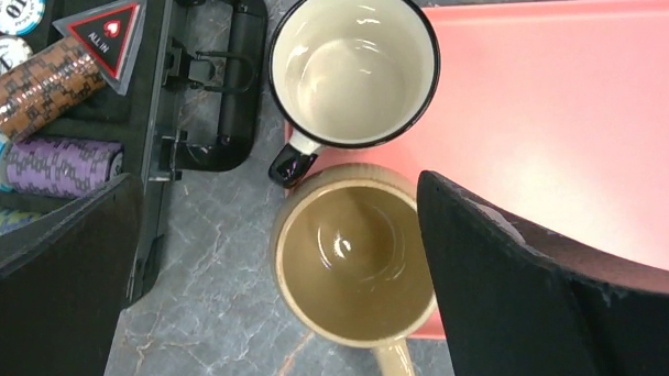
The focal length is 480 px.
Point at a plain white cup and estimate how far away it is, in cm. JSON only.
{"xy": [355, 57], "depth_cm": 32.7}
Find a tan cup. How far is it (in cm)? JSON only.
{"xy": [346, 246], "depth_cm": 32.2}
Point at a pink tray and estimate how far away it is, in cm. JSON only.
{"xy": [582, 122], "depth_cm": 31.5}
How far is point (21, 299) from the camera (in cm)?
7.9
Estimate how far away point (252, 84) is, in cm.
32.7
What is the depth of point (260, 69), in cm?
33.9
